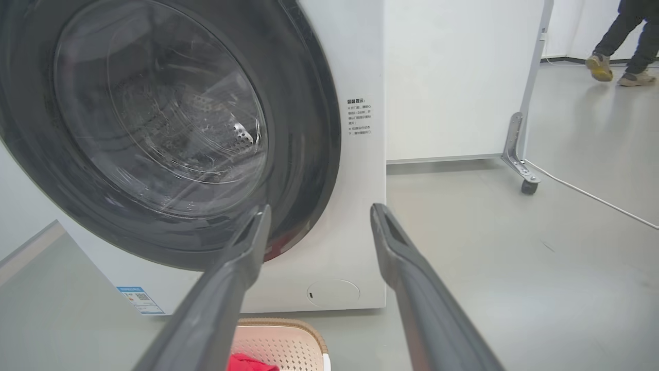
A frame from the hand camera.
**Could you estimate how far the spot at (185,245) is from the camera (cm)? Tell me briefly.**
43.4 cm, roughly.

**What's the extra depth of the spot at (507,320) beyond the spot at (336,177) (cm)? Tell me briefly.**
By about 16.3 cm.

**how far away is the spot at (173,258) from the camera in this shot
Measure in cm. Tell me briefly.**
Roughly 44.5 cm from the viewpoint.

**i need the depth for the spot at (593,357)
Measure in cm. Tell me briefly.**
It's roughly 43.5 cm from the lens.

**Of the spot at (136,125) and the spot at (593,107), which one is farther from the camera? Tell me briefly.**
The spot at (593,107) is the farther one.

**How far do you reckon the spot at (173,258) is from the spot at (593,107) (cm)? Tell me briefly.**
approx 221.1 cm

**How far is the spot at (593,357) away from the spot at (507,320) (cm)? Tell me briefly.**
Approximately 14.9 cm.

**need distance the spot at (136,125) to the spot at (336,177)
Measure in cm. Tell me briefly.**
Close to 33.4 cm.

